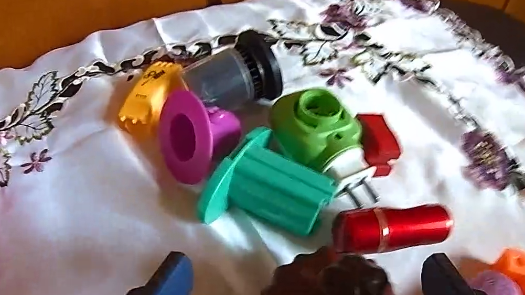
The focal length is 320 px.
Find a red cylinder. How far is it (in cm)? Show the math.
Position in the image: (360, 231)
Edge pixels: (390, 208), (394, 249)
Span in the image = √((394 − 390)² + (249 − 208)²) = 41 px
Real span ≈ 2.3 cm
Distance from the camera = focal length × real span / span in the image = 320 × 2.3 / 41 = 18.0 cm
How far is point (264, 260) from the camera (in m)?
0.16
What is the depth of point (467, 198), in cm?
21.4
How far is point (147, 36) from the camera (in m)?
0.29
